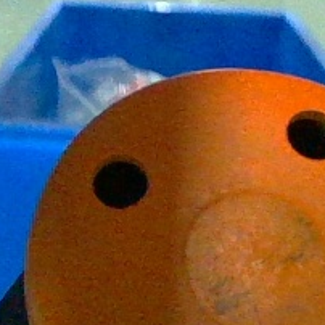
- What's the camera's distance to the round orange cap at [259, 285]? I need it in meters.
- 0.065 m.
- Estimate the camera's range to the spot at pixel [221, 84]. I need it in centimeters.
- 6.9 cm.
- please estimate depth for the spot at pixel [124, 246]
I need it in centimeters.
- 6.6 cm.
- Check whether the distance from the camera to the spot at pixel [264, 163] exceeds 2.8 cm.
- Yes.
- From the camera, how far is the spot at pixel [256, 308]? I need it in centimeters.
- 6.5 cm.
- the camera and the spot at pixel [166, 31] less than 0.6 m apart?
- No.
